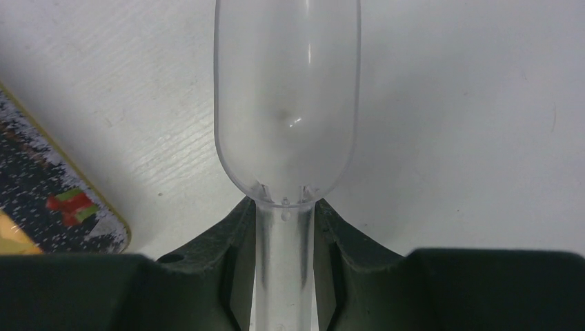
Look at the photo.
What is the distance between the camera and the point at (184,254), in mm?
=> approximately 77 mm
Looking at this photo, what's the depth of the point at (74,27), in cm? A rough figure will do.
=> approximately 17 cm
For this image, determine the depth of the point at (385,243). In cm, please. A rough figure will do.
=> approximately 19 cm
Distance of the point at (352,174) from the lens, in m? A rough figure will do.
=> approximately 0.18 m
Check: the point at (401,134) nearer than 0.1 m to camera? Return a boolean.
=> false
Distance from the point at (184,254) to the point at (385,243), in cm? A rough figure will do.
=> approximately 15 cm
